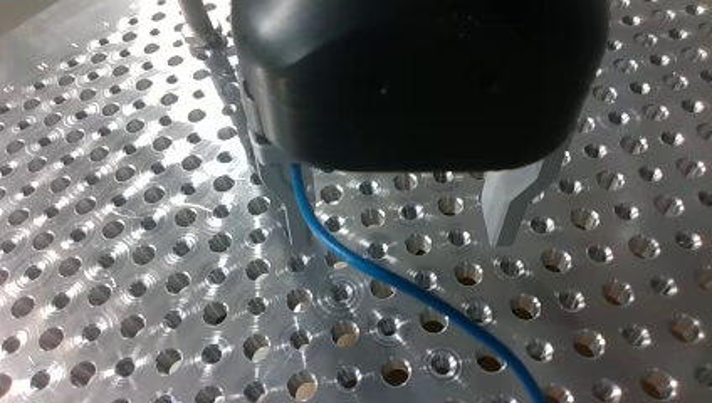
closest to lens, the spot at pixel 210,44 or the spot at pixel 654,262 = spot at pixel 654,262
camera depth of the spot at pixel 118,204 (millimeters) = 207
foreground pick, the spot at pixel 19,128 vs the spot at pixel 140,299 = spot at pixel 140,299
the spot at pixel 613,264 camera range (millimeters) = 163
